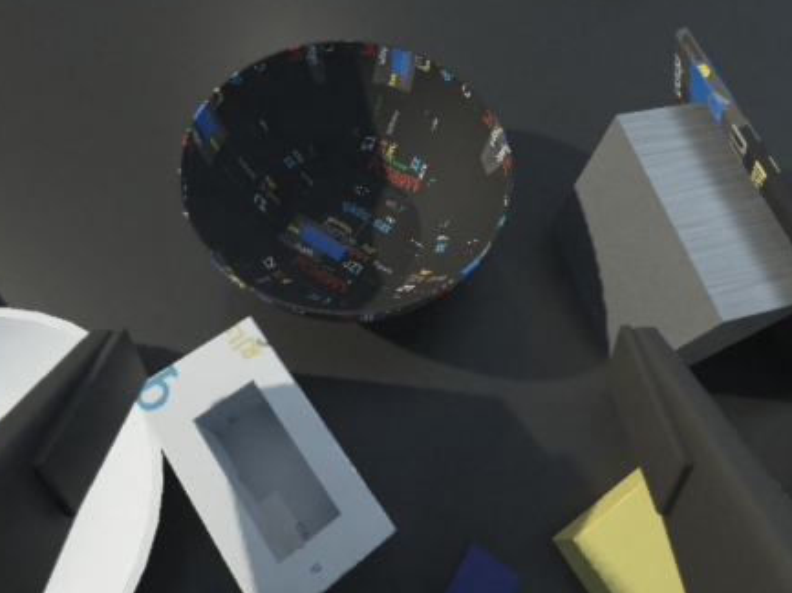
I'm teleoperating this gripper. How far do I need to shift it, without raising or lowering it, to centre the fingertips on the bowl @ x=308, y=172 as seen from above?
8 cm

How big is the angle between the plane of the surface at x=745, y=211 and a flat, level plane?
0 degrees

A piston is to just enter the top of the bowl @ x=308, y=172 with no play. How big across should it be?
11 cm

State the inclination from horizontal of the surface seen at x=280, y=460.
0 degrees

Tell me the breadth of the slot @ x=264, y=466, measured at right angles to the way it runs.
2 cm

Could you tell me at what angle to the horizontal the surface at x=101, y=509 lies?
20 degrees

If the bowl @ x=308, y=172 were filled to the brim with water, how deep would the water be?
5 cm

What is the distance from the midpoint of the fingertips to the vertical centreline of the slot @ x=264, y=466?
3 cm

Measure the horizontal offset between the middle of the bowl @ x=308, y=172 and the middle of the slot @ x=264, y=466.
10 cm

